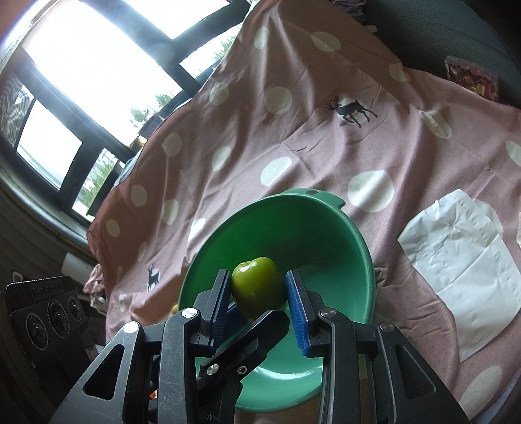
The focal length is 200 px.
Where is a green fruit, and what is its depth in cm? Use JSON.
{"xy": [257, 284], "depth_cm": 10.5}
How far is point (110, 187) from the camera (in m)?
1.096
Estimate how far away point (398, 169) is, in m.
0.215
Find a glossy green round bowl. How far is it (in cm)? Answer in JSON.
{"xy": [301, 228], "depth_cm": 21.5}
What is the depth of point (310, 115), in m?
0.360
